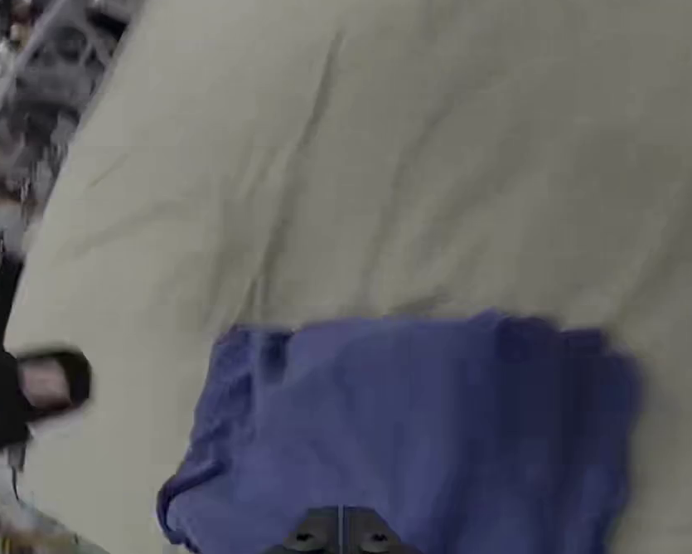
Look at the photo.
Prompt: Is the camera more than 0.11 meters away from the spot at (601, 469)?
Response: yes

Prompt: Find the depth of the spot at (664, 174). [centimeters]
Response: 19.8 centimeters

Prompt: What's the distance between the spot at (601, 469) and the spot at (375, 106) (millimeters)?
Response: 284 millimeters

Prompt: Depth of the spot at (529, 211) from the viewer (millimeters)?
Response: 238 millimeters

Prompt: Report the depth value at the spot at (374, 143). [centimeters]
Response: 32.8 centimeters

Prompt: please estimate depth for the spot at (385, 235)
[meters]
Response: 0.293 meters

